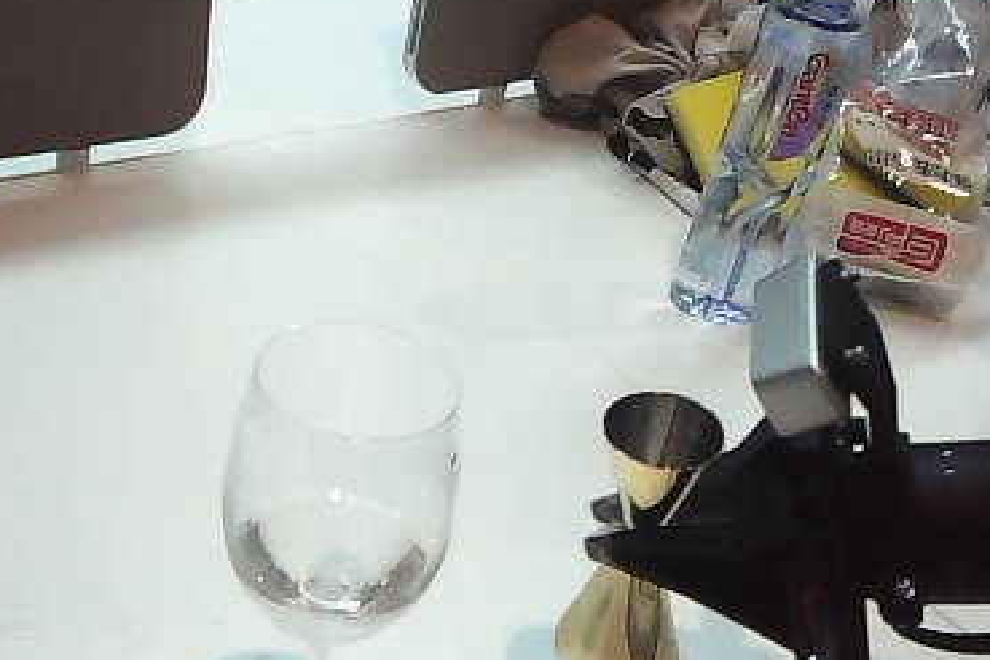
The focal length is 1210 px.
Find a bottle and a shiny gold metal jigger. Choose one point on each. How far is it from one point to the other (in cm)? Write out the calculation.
Bottle: at (806, 60), depth ≈ 72.1 cm
Shiny gold metal jigger: at (615, 637), depth ≈ 50.5 cm
Offset across the image ≈ 33.8 cm
Depth offset = 72.1 - 50.5 = 21.6 cm
Straight-line distance = √(offset across the image² + depth offset²) = √(33.8² + 21.6²) = 40.1 cm
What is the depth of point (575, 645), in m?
0.52
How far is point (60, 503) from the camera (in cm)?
61.1
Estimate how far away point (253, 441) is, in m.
0.37
